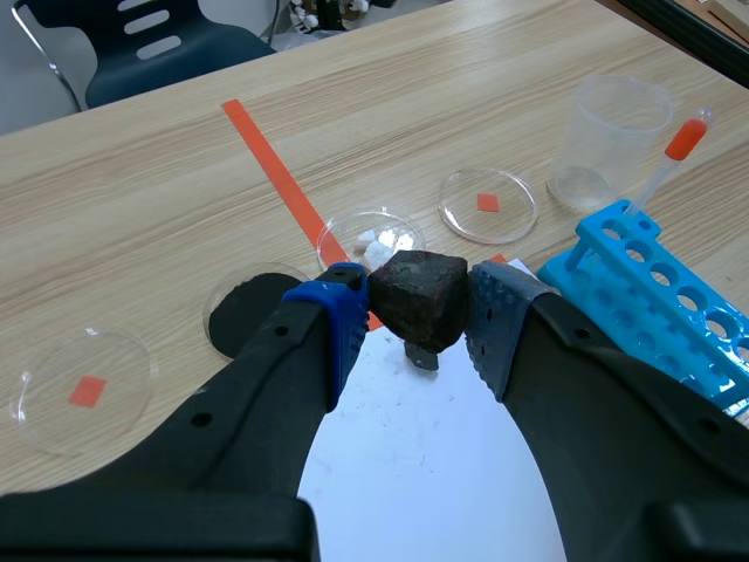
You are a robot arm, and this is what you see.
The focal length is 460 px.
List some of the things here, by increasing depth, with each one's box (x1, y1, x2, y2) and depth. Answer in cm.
1. plastic dropper: [624, 108, 714, 217], 25.2 cm
2. white paper sheet: [300, 328, 565, 562], 29.7 cm
3. clear petri dish: [12, 328, 157, 455], 32.0 cm
4. blue test tube rack: [538, 200, 749, 416], 32.8 cm
5. black powder: [208, 273, 301, 358], 35.2 cm
6. clear petri dish: [202, 262, 309, 359], 35.7 cm
7. white chunk: [363, 241, 394, 272], 37.4 cm
8. white chunk: [355, 229, 377, 252], 38.4 cm
9. clear petri dish: [317, 207, 426, 272], 38.6 cm
10. clear plastic cup: [549, 76, 673, 210], 39.4 cm
11. white chunk: [377, 228, 398, 247], 40.1 cm
12. clear petri dish: [438, 167, 538, 244], 42.4 cm
13. dark blue chair: [12, 0, 274, 110], 109.9 cm

